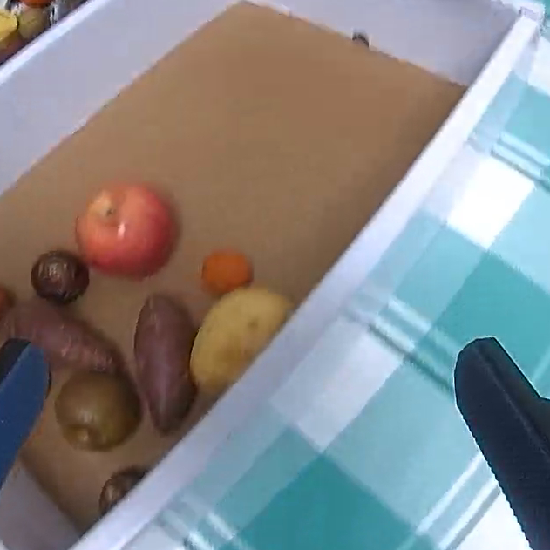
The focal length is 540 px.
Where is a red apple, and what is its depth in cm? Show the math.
Position in the image: (125, 230)
Opposite edges: (76, 222), (175, 236)
Span in pixels = √((175 - 76)² + (236 - 222)²) = 100 px
True span ≈ 6.8 cm
Distance = focal length · true span / span in pixels = 540 · 6.8 / 100 = 36.7 cm
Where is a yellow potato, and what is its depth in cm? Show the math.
Position in the image: (247, 317)
Opposite edges: (195, 381), (268, 289)
Span in pixels = √((268 - 195)² + (381 - 289)²) = 117 px
True span ≈ 6.5 cm
Distance = focal length · true span / span in pixels = 540 · 6.5 / 117 = 30.0 cm
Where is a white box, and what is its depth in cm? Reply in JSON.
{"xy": [469, 34], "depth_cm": 39.2}
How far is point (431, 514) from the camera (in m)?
0.257
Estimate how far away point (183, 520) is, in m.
0.247
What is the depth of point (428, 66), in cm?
44.7
